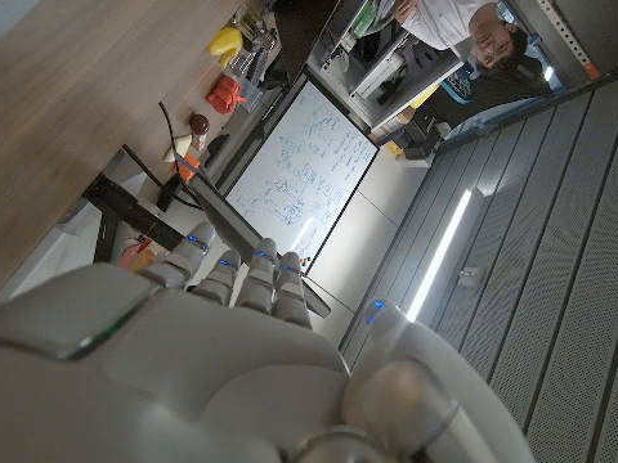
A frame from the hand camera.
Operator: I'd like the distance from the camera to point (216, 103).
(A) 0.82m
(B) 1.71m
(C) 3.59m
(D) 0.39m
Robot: A
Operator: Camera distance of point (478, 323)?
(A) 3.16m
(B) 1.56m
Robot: B
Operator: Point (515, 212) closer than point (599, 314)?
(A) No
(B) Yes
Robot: A
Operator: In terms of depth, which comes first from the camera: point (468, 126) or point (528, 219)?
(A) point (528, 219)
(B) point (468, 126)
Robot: A
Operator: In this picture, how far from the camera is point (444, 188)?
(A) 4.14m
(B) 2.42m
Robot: B
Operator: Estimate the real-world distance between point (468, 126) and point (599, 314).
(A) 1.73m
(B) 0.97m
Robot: A
